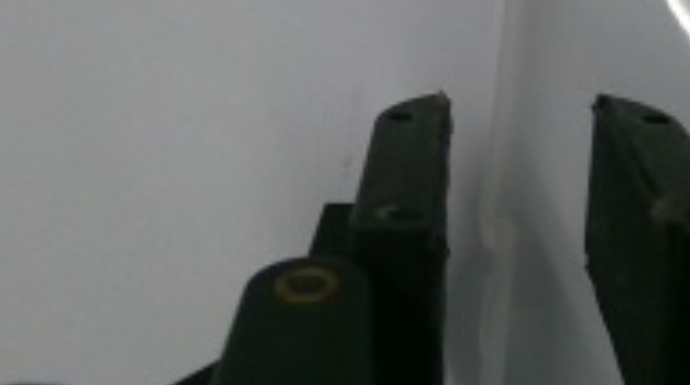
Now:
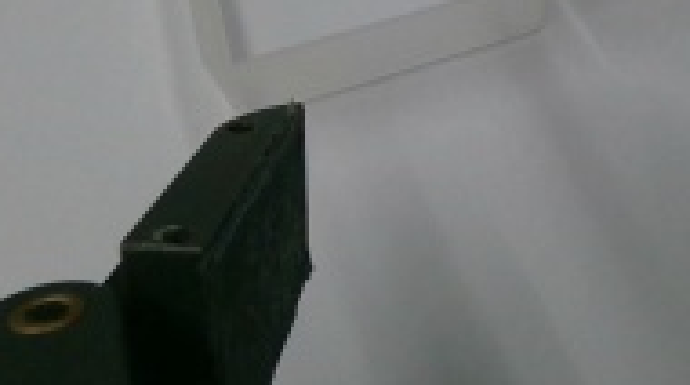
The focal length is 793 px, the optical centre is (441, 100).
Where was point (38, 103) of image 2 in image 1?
out of view
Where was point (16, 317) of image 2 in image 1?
on the gripper
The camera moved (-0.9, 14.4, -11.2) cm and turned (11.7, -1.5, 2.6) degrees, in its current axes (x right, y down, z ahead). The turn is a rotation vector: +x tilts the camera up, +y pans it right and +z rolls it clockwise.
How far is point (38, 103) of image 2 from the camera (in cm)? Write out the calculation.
Same point in image 1: out of view, so can't triangulate
Depth by eye ≈ 17.2 cm
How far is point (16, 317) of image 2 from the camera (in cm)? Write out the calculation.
Same point in image 1: it moves with the camera, so can't triangulate
Depth by eye ≈ 6.6 cm
